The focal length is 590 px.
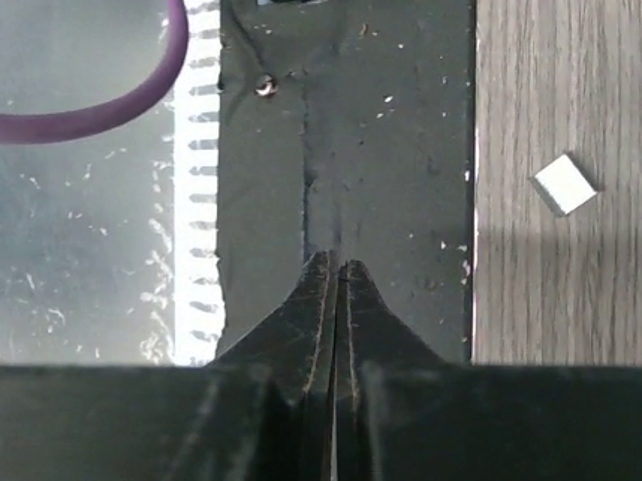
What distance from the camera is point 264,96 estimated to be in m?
0.213

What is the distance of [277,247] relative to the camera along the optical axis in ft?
0.712

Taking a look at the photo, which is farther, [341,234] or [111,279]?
[111,279]

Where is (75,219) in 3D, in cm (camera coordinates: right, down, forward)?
(-11.6, -1.0, 28.2)

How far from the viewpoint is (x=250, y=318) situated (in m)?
0.227

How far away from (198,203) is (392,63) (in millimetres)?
98

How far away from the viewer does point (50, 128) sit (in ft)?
0.457

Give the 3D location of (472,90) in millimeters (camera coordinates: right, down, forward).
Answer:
(46, -46, 175)

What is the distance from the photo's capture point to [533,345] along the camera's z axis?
0.563 ft

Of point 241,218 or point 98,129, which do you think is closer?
point 98,129

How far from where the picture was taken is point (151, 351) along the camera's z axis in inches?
10.23

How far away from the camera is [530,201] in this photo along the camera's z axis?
0.169 metres

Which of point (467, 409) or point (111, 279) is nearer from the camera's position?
point (467, 409)

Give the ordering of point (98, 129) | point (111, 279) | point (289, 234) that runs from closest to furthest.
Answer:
point (98, 129)
point (289, 234)
point (111, 279)

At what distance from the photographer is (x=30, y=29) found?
29.4cm

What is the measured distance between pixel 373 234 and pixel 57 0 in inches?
8.00

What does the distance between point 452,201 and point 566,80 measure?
4.9 centimetres

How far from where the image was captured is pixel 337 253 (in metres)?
0.205

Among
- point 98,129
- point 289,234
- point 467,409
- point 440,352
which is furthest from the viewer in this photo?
point 289,234

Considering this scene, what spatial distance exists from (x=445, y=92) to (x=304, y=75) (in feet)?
0.173

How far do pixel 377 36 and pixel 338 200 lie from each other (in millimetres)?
57

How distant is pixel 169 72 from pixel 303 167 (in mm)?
56

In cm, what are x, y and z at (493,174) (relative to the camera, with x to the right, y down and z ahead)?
(5.2, -2.0, 17.4)
